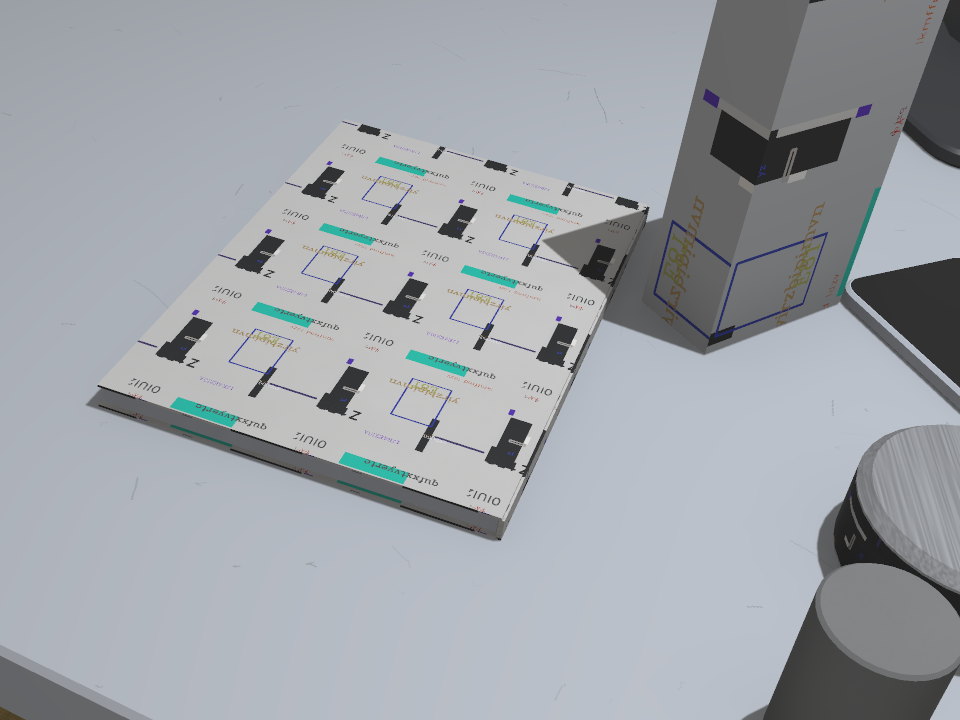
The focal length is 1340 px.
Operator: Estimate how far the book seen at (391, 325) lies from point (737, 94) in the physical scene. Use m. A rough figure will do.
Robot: 0.16
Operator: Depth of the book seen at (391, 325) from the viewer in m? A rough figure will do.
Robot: 0.52
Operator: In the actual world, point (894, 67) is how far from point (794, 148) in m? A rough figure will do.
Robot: 0.05
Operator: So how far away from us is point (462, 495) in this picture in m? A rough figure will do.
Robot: 0.45
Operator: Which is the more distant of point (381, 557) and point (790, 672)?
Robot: point (381, 557)
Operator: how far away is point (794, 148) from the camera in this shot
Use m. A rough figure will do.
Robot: 0.50
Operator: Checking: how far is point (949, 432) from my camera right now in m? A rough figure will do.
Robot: 0.47
